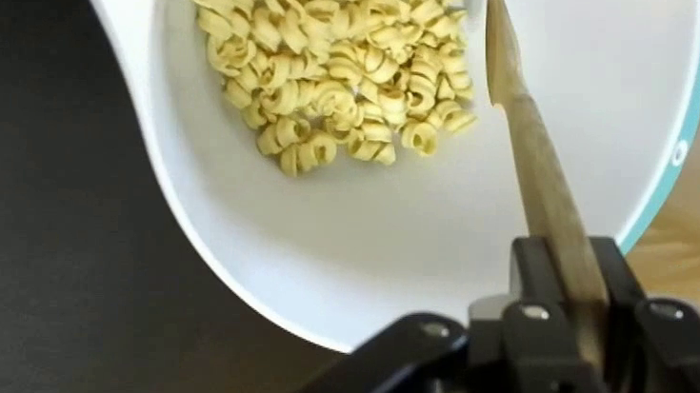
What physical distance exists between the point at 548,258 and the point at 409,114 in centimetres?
30.6

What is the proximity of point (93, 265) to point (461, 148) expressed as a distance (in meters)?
0.228

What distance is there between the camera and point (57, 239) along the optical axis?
410 millimetres

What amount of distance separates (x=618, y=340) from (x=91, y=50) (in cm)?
33.7

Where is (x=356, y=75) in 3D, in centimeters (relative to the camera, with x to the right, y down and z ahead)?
(0.5, -7.5, 43.9)

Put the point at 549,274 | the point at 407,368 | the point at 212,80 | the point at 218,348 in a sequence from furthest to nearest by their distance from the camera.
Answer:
the point at 218,348
the point at 212,80
the point at 549,274
the point at 407,368

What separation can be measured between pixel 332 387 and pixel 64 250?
342mm

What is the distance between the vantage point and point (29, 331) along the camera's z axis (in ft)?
1.365

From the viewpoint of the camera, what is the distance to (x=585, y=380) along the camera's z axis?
0.096 m

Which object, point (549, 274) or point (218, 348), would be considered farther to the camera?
point (218, 348)

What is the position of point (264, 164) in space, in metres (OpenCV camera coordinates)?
(-0.049, -0.019, 0.425)

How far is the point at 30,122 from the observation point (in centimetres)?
38.8

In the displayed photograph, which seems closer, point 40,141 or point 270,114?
point 40,141

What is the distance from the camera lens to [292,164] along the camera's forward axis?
430 mm

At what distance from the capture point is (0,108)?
380 millimetres

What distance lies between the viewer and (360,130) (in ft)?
1.489

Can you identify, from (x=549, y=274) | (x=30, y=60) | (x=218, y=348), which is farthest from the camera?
(x=218, y=348)

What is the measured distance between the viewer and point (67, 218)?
0.409 m

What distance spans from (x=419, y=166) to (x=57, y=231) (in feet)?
0.690

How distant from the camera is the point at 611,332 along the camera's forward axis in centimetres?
13.4

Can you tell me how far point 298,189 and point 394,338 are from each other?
0.997ft

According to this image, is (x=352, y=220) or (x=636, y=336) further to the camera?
(x=352, y=220)

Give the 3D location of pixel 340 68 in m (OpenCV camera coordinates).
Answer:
(-0.005, -0.079, 0.437)
